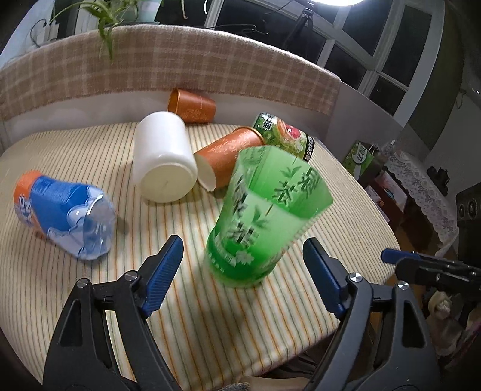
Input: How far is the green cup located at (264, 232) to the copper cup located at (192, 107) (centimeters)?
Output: 29.5cm
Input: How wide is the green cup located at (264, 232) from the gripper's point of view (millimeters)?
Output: 49mm
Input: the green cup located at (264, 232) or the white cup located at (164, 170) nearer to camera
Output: the green cup
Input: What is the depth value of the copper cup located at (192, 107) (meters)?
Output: 0.311m
